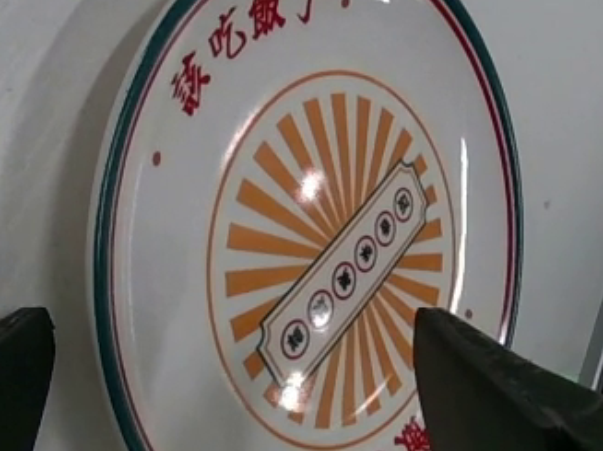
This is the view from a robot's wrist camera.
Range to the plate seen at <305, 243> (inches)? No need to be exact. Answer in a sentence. From where the picture was taken, the plate seen at <305, 243> is about 8 in away.
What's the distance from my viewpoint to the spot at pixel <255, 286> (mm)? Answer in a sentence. The distance from the camera to the spot at pixel <255, 286> is 182 mm.
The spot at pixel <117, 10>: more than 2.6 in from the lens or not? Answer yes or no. yes
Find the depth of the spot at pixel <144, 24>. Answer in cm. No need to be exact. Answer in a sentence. Along the camera's viewing axis, the spot at pixel <144, 24> is 16 cm out.
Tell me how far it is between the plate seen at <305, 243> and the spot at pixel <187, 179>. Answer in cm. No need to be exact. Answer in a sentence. Measured point to point, the plate seen at <305, 243> and the spot at pixel <187, 179> are 5 cm apart.
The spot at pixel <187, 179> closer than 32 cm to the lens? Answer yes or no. yes
